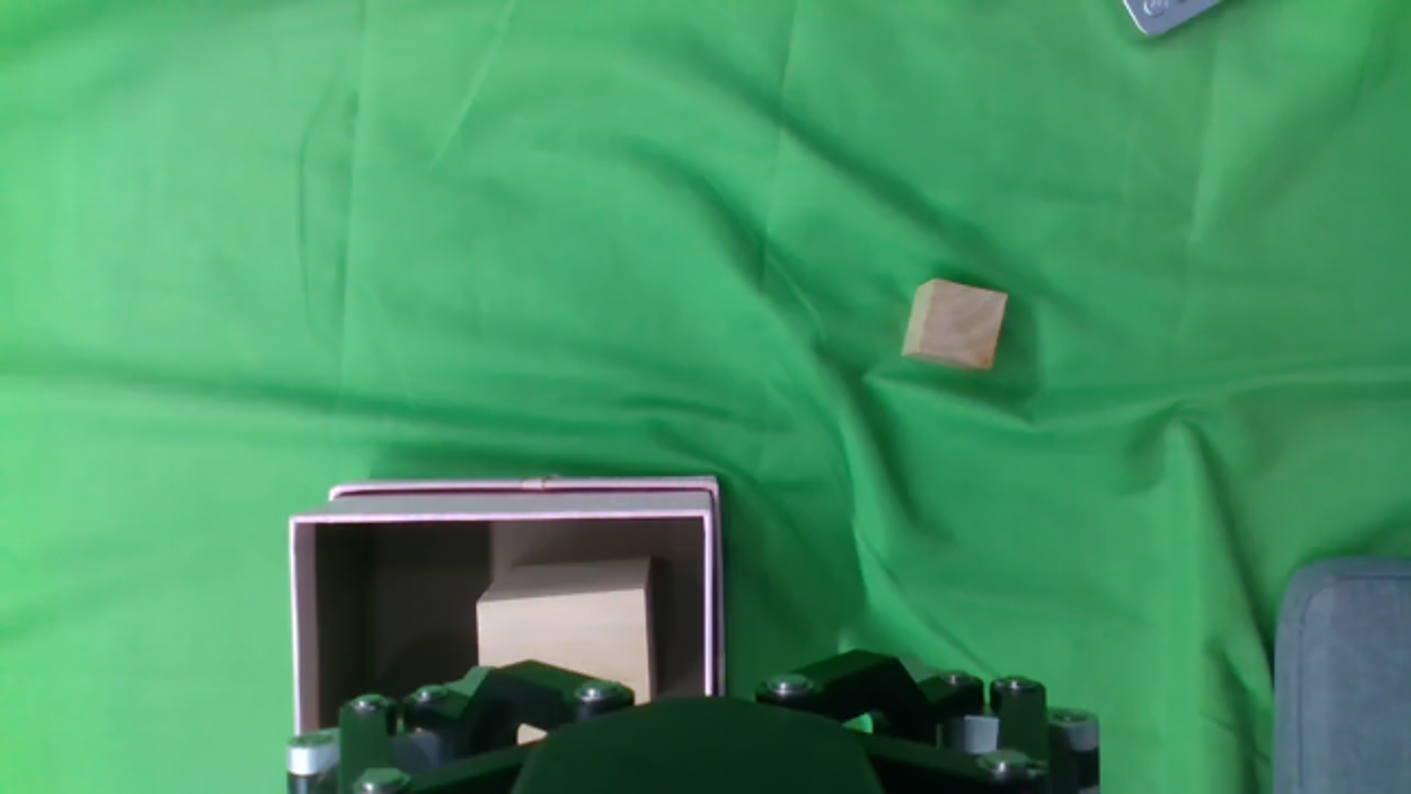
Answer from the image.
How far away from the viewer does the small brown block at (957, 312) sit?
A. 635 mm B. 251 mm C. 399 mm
C
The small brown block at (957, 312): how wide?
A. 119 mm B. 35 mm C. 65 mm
B
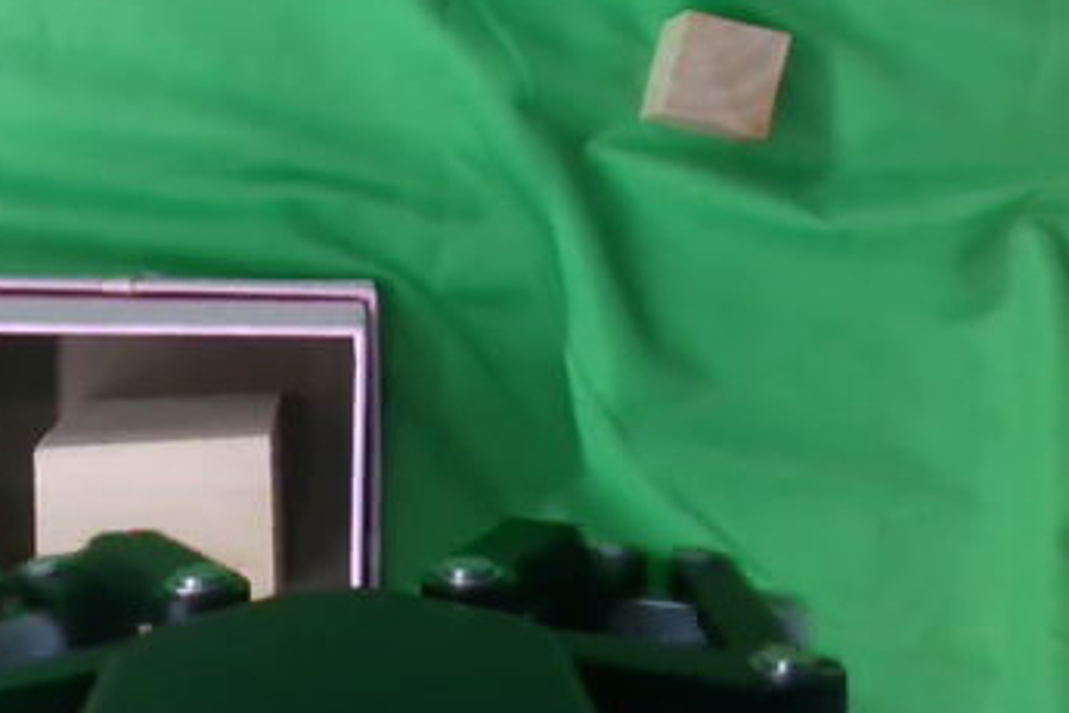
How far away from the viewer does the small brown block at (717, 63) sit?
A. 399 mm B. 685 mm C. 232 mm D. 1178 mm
A
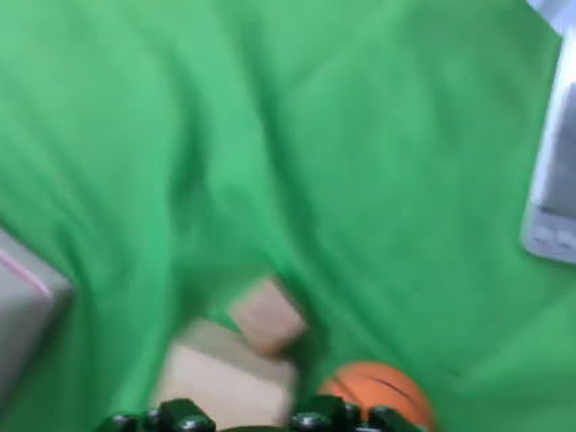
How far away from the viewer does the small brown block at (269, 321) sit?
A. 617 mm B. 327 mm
B
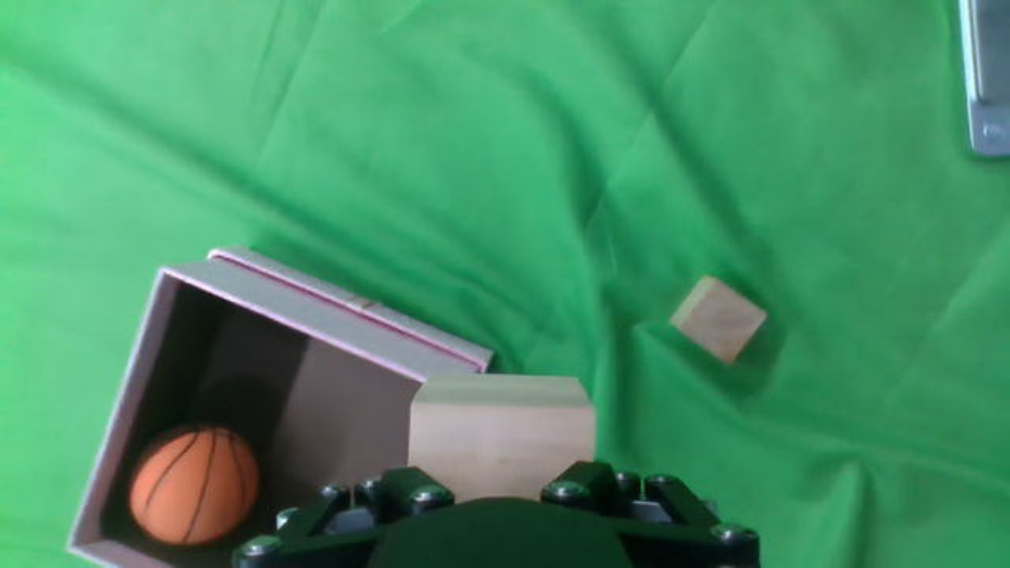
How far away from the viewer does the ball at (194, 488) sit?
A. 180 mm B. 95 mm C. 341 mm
C
